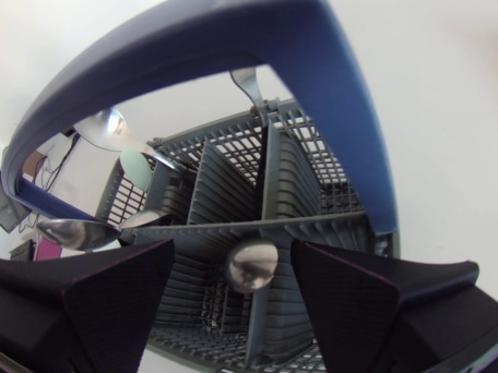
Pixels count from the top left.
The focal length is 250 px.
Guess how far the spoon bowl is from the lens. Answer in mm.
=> 113 mm
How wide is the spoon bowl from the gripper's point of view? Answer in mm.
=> 25 mm
